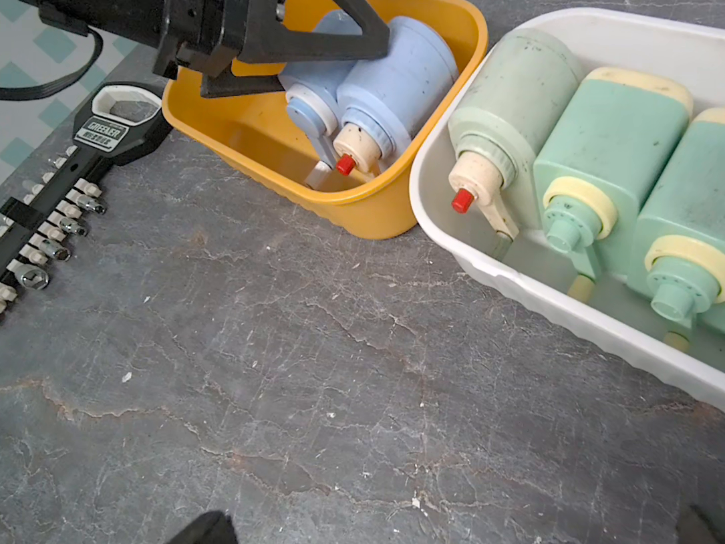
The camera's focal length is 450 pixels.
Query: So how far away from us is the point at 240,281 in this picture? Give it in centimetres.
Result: Around 36.3 centimetres
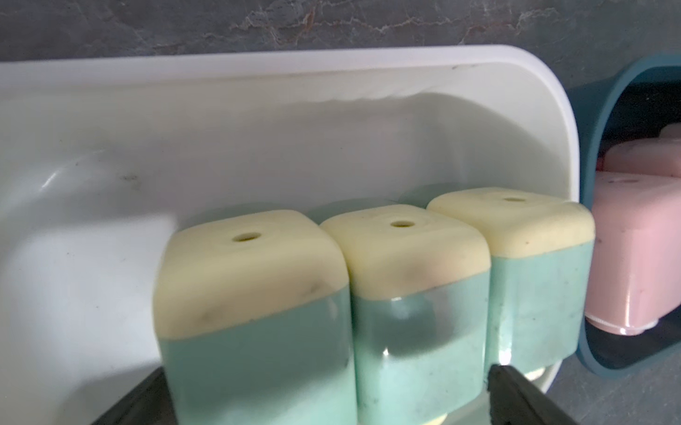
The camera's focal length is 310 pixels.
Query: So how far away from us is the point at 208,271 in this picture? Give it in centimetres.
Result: Around 8.3 centimetres
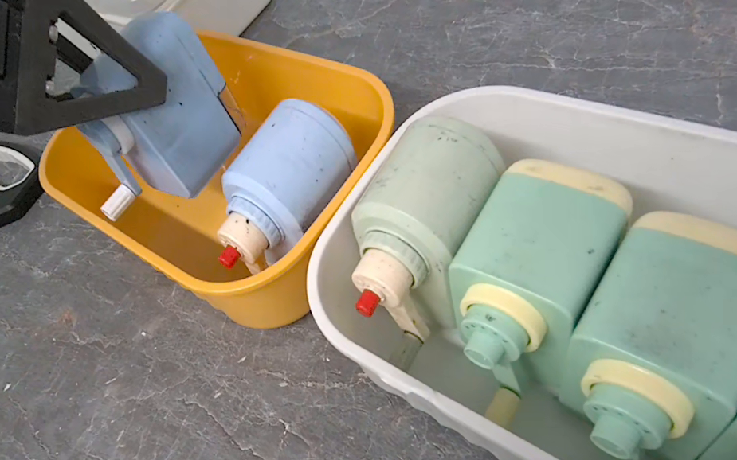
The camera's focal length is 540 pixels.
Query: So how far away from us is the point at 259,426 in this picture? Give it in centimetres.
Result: Around 28.9 centimetres
